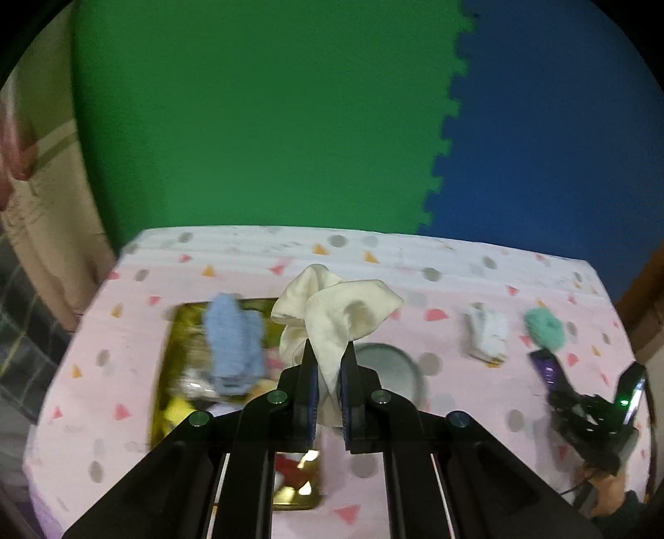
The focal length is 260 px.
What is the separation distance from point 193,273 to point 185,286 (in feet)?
0.098

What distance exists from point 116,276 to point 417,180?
1.984 feet

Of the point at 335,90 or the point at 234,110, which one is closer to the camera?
the point at 335,90

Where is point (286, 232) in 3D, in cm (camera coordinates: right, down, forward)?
(-8.1, -9.0, 46.0)

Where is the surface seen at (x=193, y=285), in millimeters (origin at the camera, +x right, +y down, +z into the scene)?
(-223, 6, 373)

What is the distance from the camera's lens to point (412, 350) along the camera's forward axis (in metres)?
0.306

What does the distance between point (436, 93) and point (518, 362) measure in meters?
0.415

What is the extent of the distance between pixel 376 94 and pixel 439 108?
100 millimetres

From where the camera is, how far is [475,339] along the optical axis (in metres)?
0.285

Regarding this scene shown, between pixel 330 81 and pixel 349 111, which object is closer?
pixel 330 81

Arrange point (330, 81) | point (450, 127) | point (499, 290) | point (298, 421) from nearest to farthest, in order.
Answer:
point (298, 421) → point (330, 81) → point (450, 127) → point (499, 290)

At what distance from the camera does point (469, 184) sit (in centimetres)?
38.7

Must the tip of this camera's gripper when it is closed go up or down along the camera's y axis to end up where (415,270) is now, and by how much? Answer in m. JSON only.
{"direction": "up", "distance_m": 0.053}

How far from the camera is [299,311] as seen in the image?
0.131 metres

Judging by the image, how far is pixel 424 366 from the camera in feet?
0.953

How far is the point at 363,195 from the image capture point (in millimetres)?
429

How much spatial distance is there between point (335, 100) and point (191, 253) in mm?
364

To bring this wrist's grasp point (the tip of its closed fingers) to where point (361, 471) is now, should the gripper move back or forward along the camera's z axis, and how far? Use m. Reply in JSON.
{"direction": "forward", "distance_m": 0.077}

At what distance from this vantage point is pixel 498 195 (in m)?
0.386

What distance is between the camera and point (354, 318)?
0.408 ft

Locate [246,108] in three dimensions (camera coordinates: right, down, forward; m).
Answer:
(-0.135, -0.279, 0.326)

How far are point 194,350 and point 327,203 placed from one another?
1.060ft

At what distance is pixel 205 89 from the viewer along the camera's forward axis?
0.970ft

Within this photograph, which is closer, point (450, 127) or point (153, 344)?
point (153, 344)

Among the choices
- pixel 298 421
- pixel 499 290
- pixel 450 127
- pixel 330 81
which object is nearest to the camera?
pixel 298 421

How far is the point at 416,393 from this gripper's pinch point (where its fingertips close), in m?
0.156

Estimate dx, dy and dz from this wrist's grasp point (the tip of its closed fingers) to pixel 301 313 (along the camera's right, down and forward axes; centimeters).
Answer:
(-1.5, -1.8, 0.0)
